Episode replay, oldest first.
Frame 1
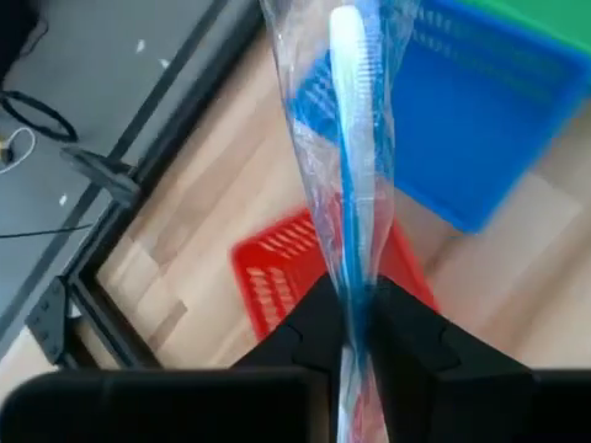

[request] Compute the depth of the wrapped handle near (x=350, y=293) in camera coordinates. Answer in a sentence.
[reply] From the viewpoint of this photo, the wrapped handle near (x=350, y=293) is 0.094 m away.
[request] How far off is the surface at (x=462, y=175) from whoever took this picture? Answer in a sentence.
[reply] The surface at (x=462, y=175) sits 0.273 m from the camera.
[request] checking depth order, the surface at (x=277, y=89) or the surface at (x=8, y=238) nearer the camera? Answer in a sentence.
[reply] In this photo, of the surface at (x=277, y=89) and the surface at (x=8, y=238), the one closer to the camera is the surface at (x=277, y=89).
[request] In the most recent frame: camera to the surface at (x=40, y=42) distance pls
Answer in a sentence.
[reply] Seen from the camera, the surface at (x=40, y=42) lies at a depth of 1.920 m.
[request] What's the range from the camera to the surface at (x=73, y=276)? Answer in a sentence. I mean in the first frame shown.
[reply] Relative to the camera, the surface at (x=73, y=276) sits at a depth of 0.392 m.
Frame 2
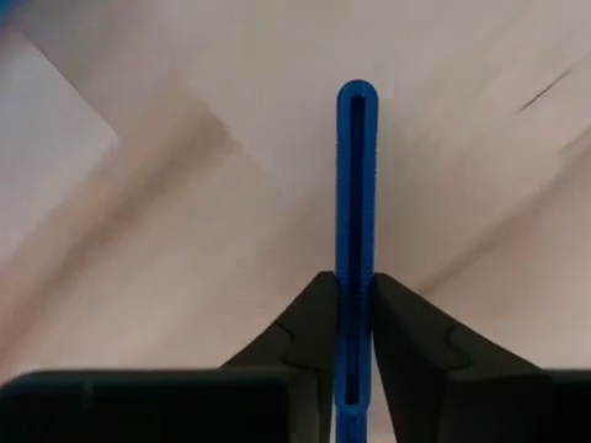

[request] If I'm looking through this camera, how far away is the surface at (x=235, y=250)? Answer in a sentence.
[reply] From the lens, the surface at (x=235, y=250) is about 0.125 m away.
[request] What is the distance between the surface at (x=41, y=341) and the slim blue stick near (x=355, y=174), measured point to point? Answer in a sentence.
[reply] The estimated distance from the slim blue stick near (x=355, y=174) to the surface at (x=41, y=341) is 0.120 m.
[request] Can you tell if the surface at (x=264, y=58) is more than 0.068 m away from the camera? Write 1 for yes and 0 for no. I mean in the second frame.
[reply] 1
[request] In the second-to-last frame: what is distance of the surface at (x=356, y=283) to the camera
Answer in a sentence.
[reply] Seen from the camera, the surface at (x=356, y=283) lies at a depth of 0.094 m.
